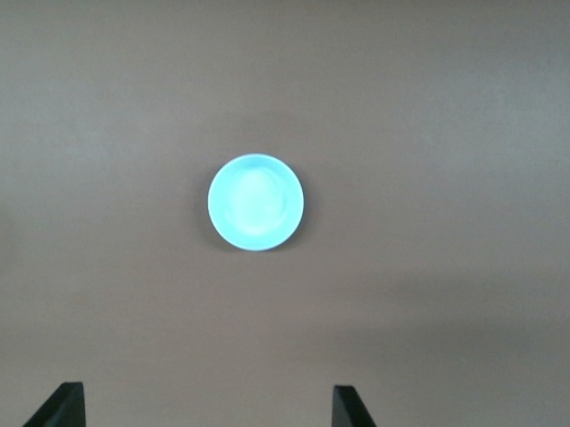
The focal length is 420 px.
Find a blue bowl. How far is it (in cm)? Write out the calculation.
Pixel: (255, 193)
Endpoints: (208, 202), (303, 202)
Apparent size = 303 - 208 = 95 px
Real size ≈ 12.3 cm
Depth = focal length · real size / apparent size = 420 · 12.3 / 95 = 54.4 cm
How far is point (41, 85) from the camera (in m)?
0.566
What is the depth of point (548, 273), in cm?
57.0
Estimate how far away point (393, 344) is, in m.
0.592
